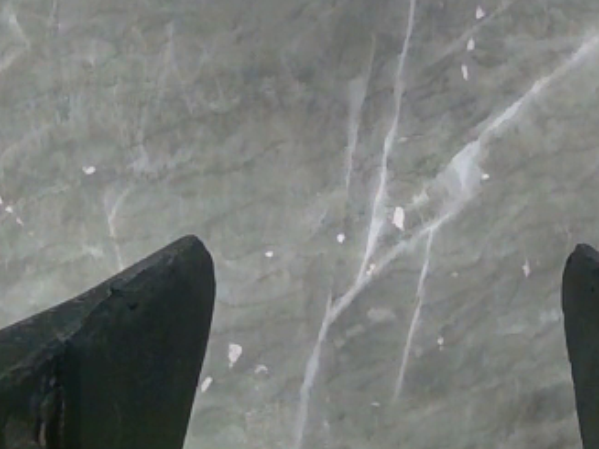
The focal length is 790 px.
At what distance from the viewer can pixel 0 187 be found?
0.244m

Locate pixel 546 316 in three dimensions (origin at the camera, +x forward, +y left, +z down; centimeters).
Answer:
(27.0, -8.6, 3.2)

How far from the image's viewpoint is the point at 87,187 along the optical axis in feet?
0.809

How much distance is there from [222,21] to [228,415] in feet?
0.407

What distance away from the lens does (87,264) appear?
0.251 meters

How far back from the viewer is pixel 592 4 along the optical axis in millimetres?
252

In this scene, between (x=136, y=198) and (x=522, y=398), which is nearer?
(x=136, y=198)

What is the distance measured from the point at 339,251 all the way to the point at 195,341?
12.0cm

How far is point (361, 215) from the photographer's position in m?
0.257

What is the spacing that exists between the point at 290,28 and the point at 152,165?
5.9 centimetres

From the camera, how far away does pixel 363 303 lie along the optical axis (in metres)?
0.262

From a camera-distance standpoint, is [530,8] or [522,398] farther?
[522,398]

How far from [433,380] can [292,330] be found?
0.169 ft

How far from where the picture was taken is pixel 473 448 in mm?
275

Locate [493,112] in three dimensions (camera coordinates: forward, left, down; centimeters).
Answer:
(25.5, -6.5, -3.7)

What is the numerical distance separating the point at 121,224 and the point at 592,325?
0.164 m

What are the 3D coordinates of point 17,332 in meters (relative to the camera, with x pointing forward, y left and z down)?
(0.103, 0.034, 0.013)

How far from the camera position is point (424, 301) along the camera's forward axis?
10.40 inches

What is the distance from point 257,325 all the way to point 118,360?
153mm

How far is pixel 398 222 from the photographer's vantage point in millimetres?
259
